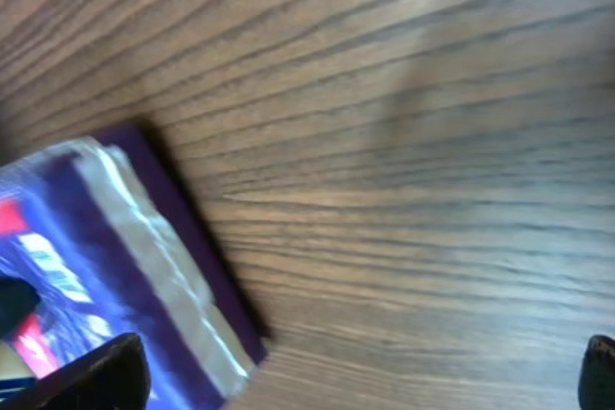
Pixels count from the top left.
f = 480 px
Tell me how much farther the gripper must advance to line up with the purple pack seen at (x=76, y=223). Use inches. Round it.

3 inches.

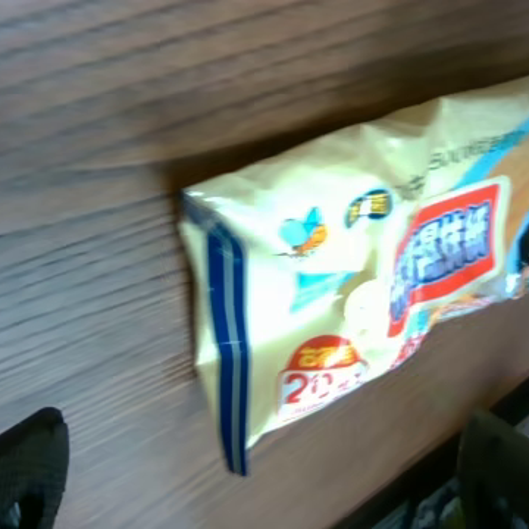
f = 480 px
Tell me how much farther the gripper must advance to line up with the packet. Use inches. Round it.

4 inches.

